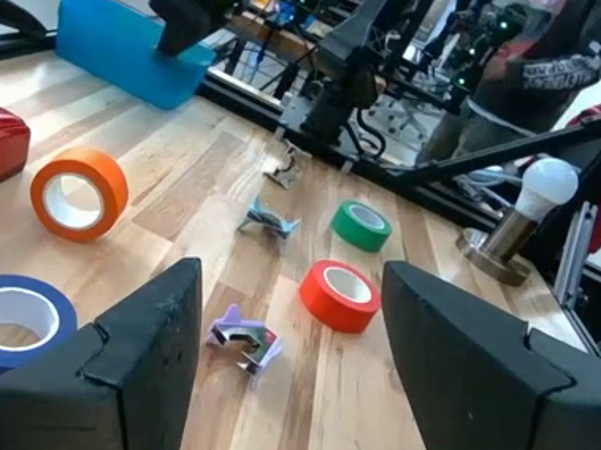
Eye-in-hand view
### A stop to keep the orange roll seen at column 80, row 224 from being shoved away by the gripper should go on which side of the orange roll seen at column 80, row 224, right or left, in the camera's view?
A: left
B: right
A

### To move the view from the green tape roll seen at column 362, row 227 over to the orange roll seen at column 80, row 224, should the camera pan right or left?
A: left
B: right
A

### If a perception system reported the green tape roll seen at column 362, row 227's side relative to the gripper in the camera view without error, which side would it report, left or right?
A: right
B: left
A

